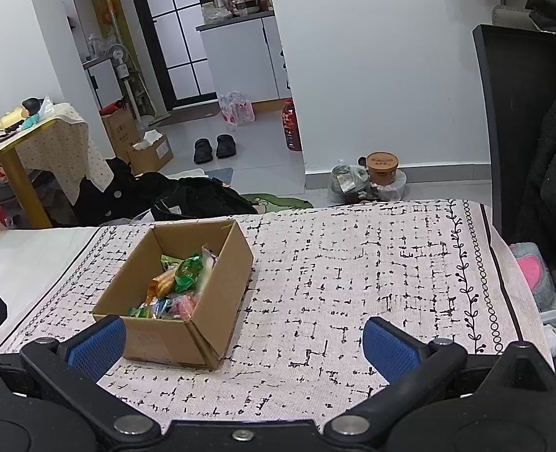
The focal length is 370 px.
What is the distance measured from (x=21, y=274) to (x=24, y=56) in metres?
1.401

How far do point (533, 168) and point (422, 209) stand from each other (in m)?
0.220

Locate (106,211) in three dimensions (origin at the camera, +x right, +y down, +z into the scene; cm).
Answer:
(-81.1, -7.2, 162.1)

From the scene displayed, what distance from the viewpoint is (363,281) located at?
50.9 centimetres

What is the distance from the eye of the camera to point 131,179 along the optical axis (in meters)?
1.671

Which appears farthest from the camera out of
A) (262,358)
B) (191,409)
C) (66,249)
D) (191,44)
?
(191,44)

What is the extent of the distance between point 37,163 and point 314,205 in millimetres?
1215

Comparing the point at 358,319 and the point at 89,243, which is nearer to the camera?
the point at 358,319

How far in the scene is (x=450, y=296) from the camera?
0.442 meters

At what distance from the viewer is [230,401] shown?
36.8cm

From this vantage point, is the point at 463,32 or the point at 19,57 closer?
the point at 463,32

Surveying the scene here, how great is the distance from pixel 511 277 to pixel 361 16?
1180 mm

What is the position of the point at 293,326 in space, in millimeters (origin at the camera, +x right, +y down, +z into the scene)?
(21, 130, 468)

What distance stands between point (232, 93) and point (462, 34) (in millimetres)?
1768

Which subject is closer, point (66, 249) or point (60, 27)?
point (66, 249)

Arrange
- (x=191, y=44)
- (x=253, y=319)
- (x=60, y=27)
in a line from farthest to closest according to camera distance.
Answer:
(x=191, y=44), (x=60, y=27), (x=253, y=319)

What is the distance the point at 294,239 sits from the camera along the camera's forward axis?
24.41 inches

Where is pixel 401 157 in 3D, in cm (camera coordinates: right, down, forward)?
(54.2, -29.8, 153.6)

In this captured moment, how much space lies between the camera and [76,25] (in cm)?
252.7

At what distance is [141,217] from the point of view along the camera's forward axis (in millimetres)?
1468

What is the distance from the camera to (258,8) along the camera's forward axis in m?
2.396

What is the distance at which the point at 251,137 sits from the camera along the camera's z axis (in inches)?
91.69

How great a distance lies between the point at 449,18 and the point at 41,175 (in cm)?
184.8
